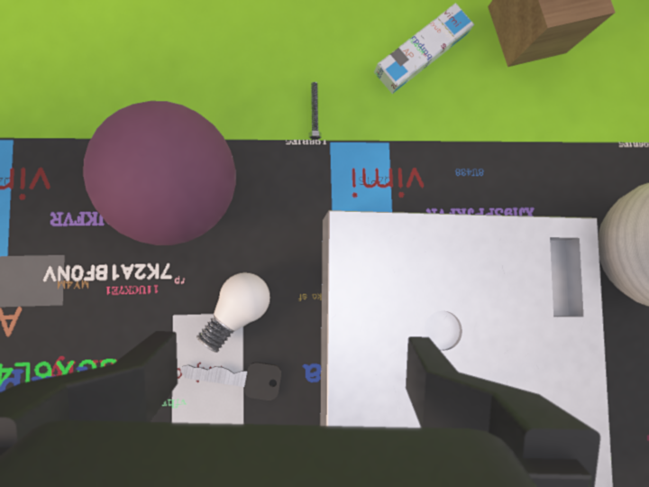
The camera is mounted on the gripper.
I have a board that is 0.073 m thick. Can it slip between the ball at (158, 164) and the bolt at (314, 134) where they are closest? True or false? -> False
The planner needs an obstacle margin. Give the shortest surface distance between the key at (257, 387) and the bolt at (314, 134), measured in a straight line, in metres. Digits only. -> 0.126
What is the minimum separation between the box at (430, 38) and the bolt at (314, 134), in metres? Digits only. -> 0.035
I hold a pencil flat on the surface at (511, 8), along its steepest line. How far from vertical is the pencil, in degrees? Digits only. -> 0
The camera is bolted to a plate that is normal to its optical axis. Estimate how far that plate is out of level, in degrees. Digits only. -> 9
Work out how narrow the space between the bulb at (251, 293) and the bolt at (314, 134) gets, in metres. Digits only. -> 0.083
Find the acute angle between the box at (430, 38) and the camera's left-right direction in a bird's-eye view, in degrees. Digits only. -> 40
